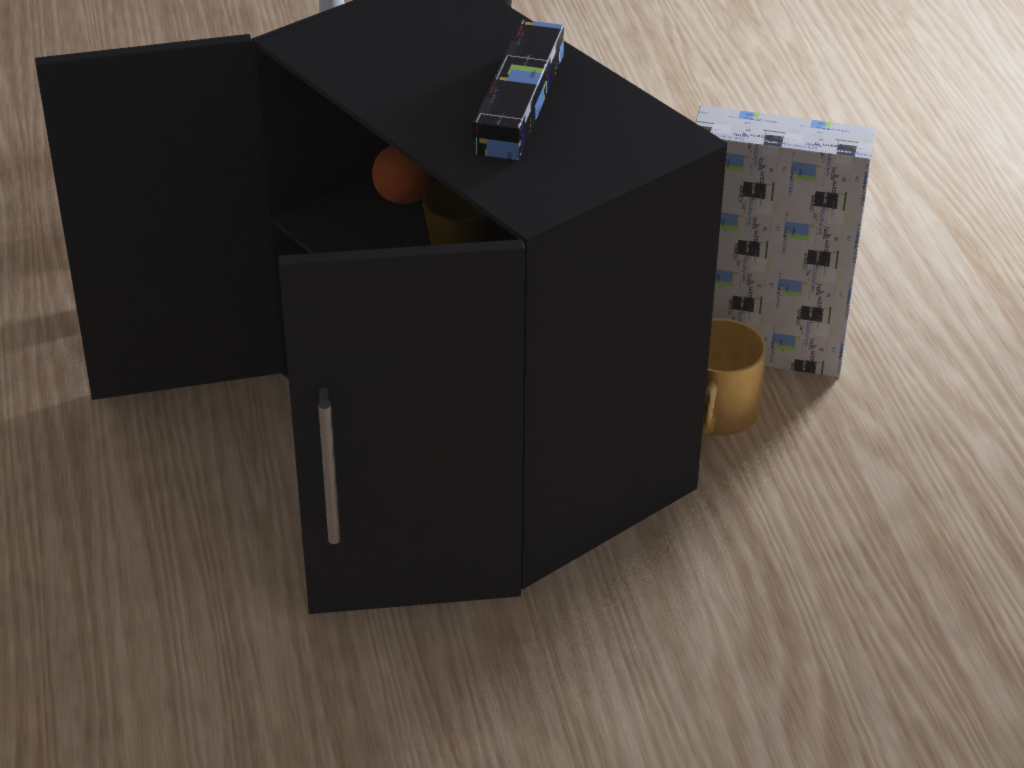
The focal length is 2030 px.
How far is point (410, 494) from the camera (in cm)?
183.5
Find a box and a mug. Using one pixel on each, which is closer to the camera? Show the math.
Box: at (518, 90), depth ≈ 179.7 cm
Mug: at (736, 387), depth ≈ 208.1 cm
Comparison: 179.7 < 208.1
Closer: box
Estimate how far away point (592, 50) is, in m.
2.717
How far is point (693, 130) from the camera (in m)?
1.811
